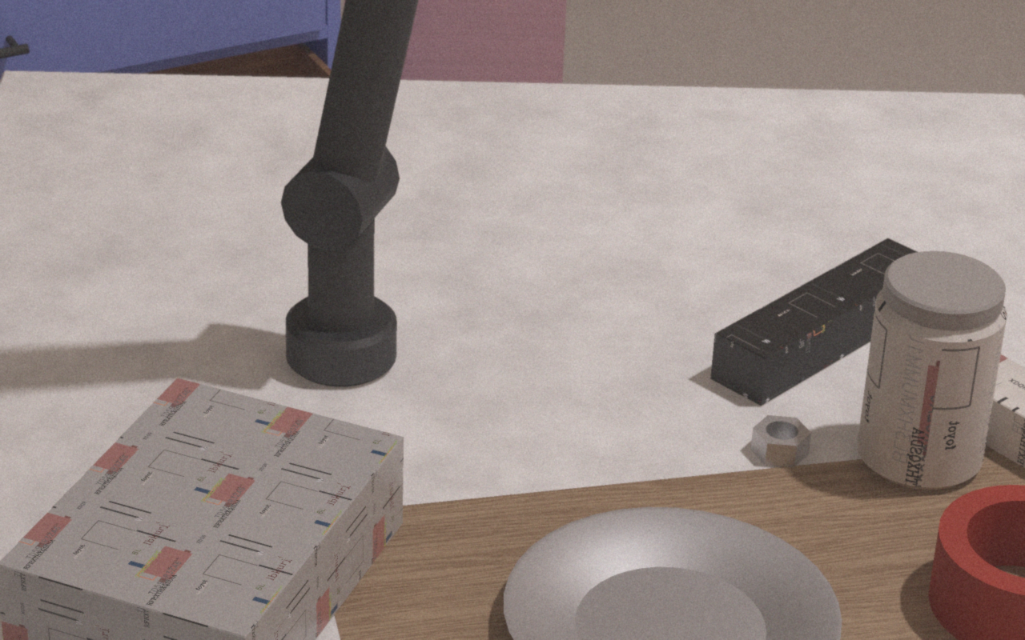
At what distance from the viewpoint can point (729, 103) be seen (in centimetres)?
198.3

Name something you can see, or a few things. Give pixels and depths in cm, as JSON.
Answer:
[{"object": "box", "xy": [803, 327], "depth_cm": 162.5}]

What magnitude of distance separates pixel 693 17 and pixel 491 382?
258.8 centimetres

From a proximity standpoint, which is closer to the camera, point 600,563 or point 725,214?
point 600,563

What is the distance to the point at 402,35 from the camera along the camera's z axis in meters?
1.491

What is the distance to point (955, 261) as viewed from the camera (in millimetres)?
1515

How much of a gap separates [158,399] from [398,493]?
15.5cm

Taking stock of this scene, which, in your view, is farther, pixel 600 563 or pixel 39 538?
pixel 600 563

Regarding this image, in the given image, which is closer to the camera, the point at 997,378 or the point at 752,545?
the point at 752,545

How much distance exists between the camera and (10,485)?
4.949ft

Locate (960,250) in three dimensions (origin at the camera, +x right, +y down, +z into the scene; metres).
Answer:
(0.327, -0.051, 1.795)

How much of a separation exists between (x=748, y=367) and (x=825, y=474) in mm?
97

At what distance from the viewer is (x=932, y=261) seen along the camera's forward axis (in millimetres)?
1514

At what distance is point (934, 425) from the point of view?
150.4 centimetres

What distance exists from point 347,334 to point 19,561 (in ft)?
1.092

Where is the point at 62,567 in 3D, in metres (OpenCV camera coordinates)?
(-0.244, 0.134, 1.335)

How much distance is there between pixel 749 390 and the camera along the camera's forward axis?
1.613m

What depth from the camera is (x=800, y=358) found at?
5.322 ft
